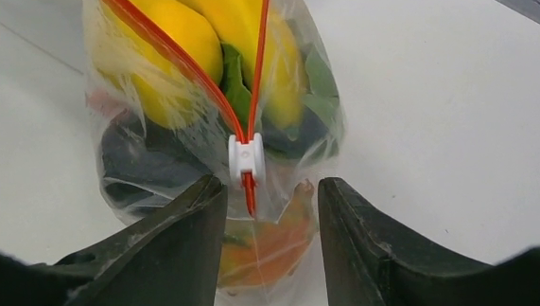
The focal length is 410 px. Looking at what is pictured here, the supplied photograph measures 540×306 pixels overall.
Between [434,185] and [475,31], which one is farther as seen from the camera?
[475,31]

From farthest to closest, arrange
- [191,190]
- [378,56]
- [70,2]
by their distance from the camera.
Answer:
[378,56]
[70,2]
[191,190]

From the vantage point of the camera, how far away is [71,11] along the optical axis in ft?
1.034

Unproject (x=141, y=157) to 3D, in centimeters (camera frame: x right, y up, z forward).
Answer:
(-6.1, -0.2, 19.4)

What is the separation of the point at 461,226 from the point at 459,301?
0.338 meters

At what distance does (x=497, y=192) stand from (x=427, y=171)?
0.062m

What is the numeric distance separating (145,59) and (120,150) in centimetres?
5.0

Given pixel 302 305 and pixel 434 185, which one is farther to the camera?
pixel 434 185

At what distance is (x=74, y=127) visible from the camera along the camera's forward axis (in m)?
0.406

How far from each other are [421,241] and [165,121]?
5.05 inches

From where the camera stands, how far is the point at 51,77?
1.459 ft

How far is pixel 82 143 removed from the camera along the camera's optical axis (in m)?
0.396

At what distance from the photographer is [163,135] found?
0.186m

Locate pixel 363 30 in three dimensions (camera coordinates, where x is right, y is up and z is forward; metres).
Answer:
(0.112, 0.146, 0.480)

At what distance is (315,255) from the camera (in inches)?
13.08

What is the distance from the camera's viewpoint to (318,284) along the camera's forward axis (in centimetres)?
32.0

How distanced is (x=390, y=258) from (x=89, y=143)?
0.376 meters

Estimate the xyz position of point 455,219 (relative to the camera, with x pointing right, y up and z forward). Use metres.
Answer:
(0.159, -0.057, 0.347)

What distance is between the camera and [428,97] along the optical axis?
16.64 inches

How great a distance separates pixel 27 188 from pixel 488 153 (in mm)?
427

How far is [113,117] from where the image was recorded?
0.205m

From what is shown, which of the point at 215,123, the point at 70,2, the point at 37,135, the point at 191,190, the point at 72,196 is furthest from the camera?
the point at 37,135

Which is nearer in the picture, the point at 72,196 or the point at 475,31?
the point at 72,196
